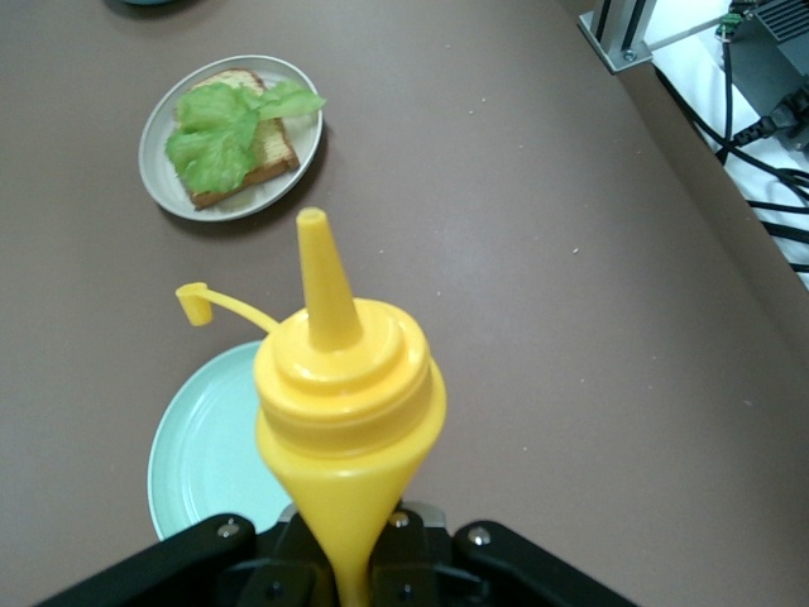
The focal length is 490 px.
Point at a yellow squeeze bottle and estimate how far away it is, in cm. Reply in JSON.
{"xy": [352, 395], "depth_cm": 9.3}
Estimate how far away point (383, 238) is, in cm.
46.4
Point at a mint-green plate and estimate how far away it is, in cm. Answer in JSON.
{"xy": [209, 471], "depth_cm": 41.4}
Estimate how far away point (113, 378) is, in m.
0.464
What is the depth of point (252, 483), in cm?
40.6
